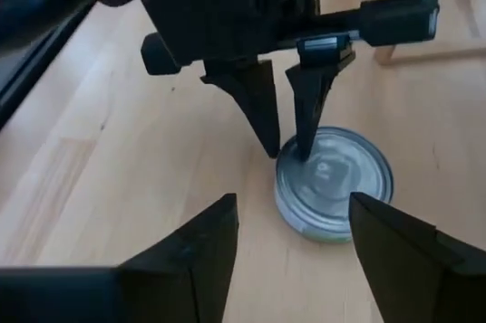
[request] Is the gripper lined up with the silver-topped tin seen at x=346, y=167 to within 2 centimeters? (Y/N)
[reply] N
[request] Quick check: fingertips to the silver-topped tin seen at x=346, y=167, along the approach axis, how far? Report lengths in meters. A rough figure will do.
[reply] Around 0.10 meters to go.
